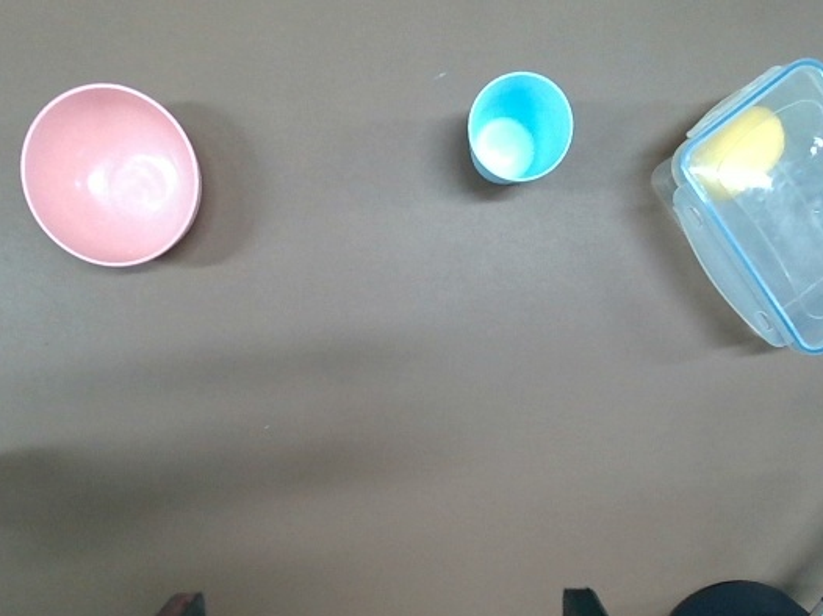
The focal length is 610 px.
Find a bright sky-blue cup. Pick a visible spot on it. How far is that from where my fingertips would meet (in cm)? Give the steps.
Where the fingertips would meet: pixel (388, 597), depth ≈ 16.4 cm
Bright sky-blue cup: pixel (520, 116), depth ≈ 50.5 cm
Forward = object depth - fingertip depth = 50.5 - 16.4 = 34.1 cm
Right of the fingertips ≈ 8.8 cm
Down from the fingertips ≈ -27.9 cm
Total distance = √(forward² + right² + down²) = √(34.1² + 8.8² + (-27.9)²) = 44.9 cm
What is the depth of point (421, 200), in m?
0.525
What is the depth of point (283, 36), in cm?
50.1
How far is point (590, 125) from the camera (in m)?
0.518
